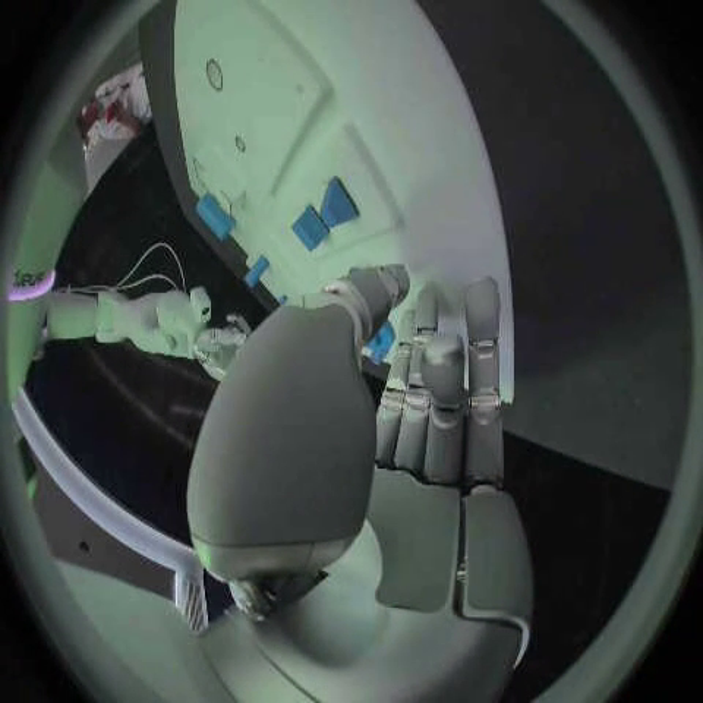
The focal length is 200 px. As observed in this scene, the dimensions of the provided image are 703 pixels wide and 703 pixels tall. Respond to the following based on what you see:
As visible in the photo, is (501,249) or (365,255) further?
(365,255)

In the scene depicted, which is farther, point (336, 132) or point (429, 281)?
point (429, 281)

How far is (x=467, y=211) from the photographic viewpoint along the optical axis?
79mm

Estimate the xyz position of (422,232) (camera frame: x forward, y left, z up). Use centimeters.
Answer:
(10.4, -4.0, 5.6)

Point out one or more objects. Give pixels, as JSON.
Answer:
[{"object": "board", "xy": [293, 88]}]

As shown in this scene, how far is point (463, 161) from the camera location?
64 millimetres

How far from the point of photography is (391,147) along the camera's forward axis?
0.077m

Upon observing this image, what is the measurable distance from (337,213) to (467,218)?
7.1 centimetres

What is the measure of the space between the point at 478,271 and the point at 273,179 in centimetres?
15.8

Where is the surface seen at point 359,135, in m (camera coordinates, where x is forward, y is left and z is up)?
(0.079, -0.003, 0.090)

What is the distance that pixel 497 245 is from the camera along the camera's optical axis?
8.2cm

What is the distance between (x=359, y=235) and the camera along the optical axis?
0.406 ft

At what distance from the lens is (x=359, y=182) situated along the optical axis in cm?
9.4

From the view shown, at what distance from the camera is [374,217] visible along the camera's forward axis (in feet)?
0.350

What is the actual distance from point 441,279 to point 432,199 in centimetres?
4.4

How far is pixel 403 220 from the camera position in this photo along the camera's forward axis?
0.344 ft

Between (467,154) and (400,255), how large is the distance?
6.9 cm

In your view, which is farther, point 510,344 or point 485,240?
point 510,344
